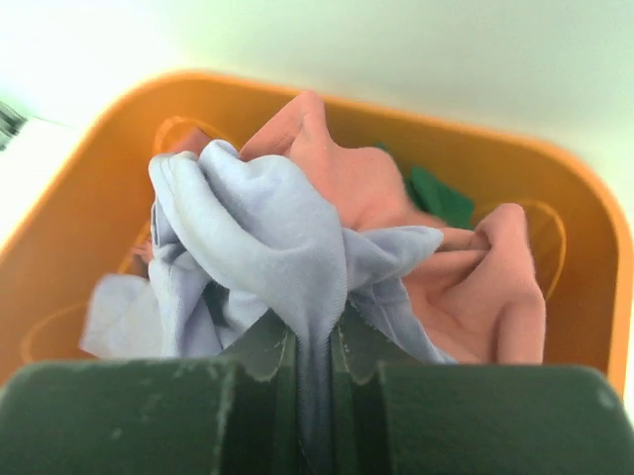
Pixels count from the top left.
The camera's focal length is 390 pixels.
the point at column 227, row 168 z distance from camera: 145 mm
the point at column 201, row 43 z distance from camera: 296 mm
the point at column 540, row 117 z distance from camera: 236 mm
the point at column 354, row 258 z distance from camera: 129 mm
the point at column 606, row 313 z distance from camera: 209 mm
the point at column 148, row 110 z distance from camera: 330 mm
